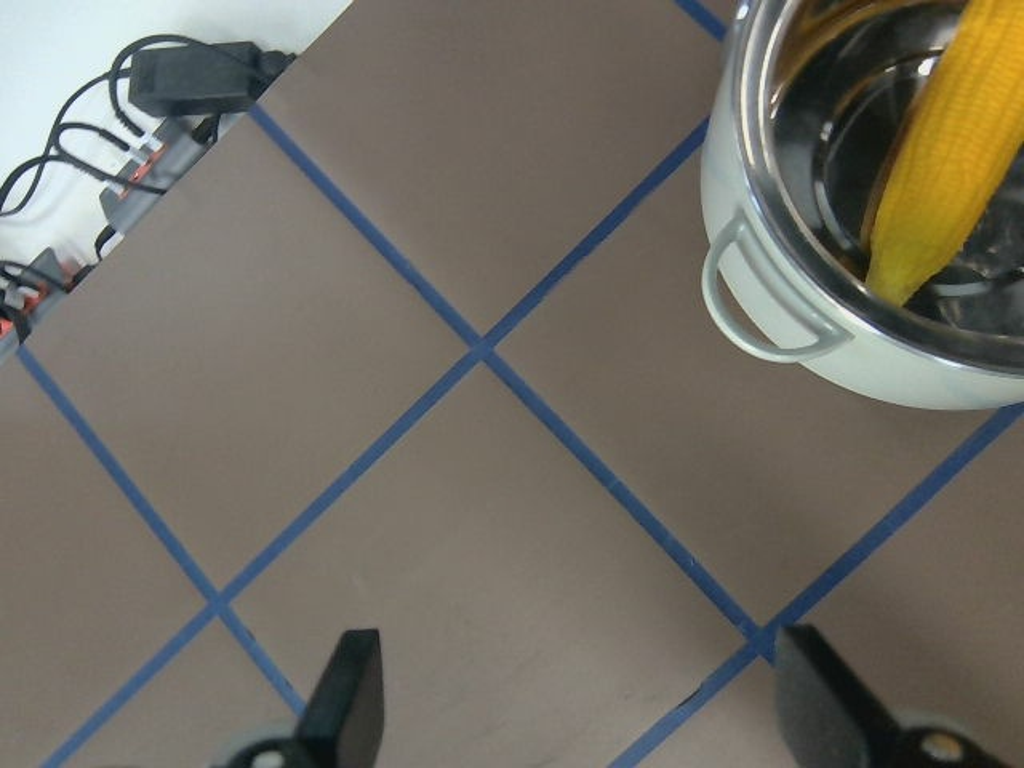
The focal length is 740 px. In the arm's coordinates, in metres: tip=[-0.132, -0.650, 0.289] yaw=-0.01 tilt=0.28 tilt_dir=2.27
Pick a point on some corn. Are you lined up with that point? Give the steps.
Corn: at (965, 132)
Going straight down, the gripper lands at: (627, 531)
Error right in the picture ≈ 0.163 m
Error up in the picture ≈ 0.189 m
Picture right, in the arm's axes = (cos(yaw), sin(yaw)) = (cos(-0.01), sin(-0.01)) = (1.000, -0.010)
Picture up, in the arm's axes = (-sin(yaw), cos(yaw)) = (0.010, 1.000)
Move = error right × picture right + error up × picture up = 0.163 × (1.000, -0.010) + 0.189 × (0.010, 1.000) = (0.165, 0.187) m
Goal = tip + move = (-0.132, -0.650) + (0.165, 0.187) = (0.033, -0.463) m
Length of the move = √(0.165² + 0.187²) = 0.249 m
Lined up (within 0.02 m)? 0.249 ≥ 0.02, so no
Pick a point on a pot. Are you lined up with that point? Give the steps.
Pot: at (823, 79)
Going straight down, the gripper lands at: (627, 531)
Error right in the picture ≈ 0.112 m
Error up in the picture ≈ 0.239 m
Picture right, in the arm's axes = (cos(yaw), sin(yaw)) = (cos(-0.01), sin(-0.01)) = (1.000, -0.010)
Picture up, in the arm's axes = (-sin(yaw), cos(yaw)) = (0.010, 1.000)
Move = error right × picture right + error up × picture up = 0.112 × (1.000, -0.010) + 0.239 × (0.010, 1.000) = (0.114, 0.238) m
Goal = tip + move = (-0.132, -0.650) + (0.114, 0.238) = (-0.018, -0.412) m
Length of the move = √(0.114² + 0.238²) = 0.264 m
Lined up (within 0.02 m)? 0.264 ≥ 0.02, so no
